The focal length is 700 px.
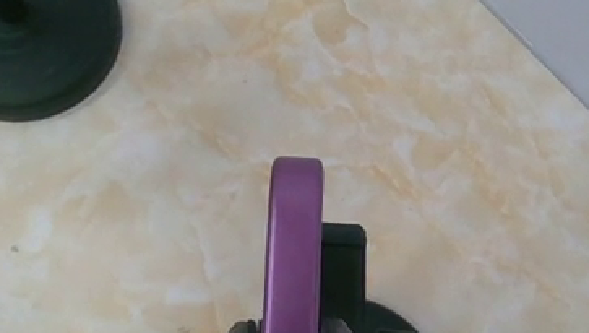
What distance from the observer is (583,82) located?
41.4 cm

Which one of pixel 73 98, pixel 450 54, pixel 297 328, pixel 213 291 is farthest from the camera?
pixel 450 54

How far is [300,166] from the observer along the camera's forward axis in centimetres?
10.6

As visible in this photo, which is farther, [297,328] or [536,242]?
[536,242]

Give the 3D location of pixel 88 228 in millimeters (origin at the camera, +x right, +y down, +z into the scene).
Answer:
(-112, 34, 382)

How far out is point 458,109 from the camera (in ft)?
1.369

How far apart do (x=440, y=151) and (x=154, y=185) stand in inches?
6.44

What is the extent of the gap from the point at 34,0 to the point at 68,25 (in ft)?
0.076

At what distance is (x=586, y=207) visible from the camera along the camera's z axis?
40.1cm

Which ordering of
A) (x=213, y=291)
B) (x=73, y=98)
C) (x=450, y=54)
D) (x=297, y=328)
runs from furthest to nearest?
(x=450, y=54)
(x=73, y=98)
(x=213, y=291)
(x=297, y=328)

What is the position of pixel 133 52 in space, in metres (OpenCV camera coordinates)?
(-0.093, -0.065, 0.418)

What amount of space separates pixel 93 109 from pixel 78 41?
0.038 m

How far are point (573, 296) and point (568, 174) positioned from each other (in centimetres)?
7.2

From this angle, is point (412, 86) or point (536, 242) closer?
point (536, 242)

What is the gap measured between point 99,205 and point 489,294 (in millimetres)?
220

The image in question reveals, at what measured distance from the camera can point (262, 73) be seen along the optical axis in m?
0.418

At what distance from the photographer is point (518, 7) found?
1.380 feet

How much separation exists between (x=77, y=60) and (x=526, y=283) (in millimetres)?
279

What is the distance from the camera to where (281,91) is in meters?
0.415

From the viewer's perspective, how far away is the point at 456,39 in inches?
17.06

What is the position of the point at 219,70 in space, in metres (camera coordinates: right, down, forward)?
(-0.043, -0.055, 0.418)

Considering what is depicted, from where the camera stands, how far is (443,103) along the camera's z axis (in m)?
0.418

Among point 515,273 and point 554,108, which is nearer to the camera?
point 515,273
